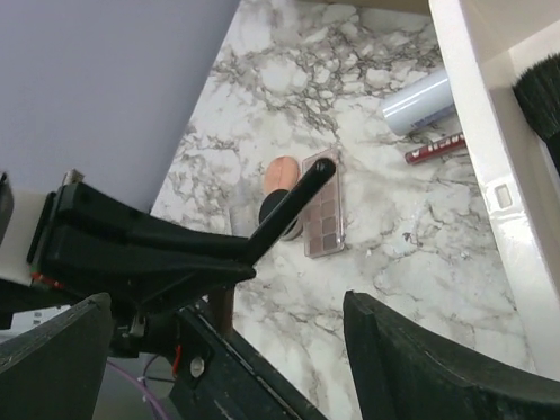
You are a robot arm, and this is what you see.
> If a pointer landed on the palette near column 322, row 215 when it was meant for the black brush near column 548, row 89, which direction would correct it, left or right?
(A) left (B) right
B
> If someone denied that the palette near column 322, row 215 is farther from the camera than the black brush near column 548, row 89, would they be right or wrong?
(A) wrong (B) right
A
> If you reflected this image in a mirror held along its bottom edge, would the reflection show the palette near column 322, row 215 to the left or right of the black brush near column 548, row 89?
(A) right (B) left
B
> Would the palette near column 322, row 215 need a longer hook than the black brush near column 548, row 89 to pull it in to the camera?
(A) no (B) yes
B
> Picture a shutter sliding down over the image from the top. Which gets covered first: the palette near column 322, row 215 or the black brush near column 548, row 89?
(A) the palette (B) the black brush
B
> If the items were numbered upward starting from the bottom of the picture, which of the palette near column 322, row 215 or the black brush near column 548, row 89 gets the smaller number?
(A) the palette (B) the black brush
A
